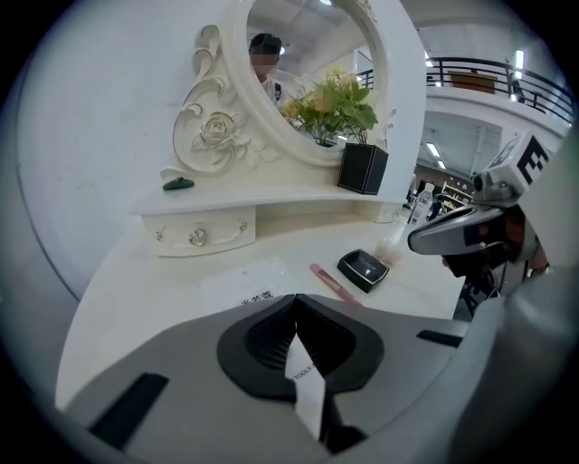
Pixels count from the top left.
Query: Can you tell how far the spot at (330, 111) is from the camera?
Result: Looking through the camera, the spot at (330, 111) is about 21.1 centimeters away.
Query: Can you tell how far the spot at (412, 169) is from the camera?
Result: Looking through the camera, the spot at (412, 169) is about 61.5 centimeters away.
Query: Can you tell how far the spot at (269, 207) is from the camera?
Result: Looking through the camera, the spot at (269, 207) is about 32.8 centimeters away.
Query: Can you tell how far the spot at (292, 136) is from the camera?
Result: Looking through the camera, the spot at (292, 136) is about 26.2 centimeters away.
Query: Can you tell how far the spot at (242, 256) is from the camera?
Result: Looking through the camera, the spot at (242, 256) is about 20.6 centimeters away.
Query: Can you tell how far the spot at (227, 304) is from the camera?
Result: Looking through the camera, the spot at (227, 304) is about 13.4 centimeters away.
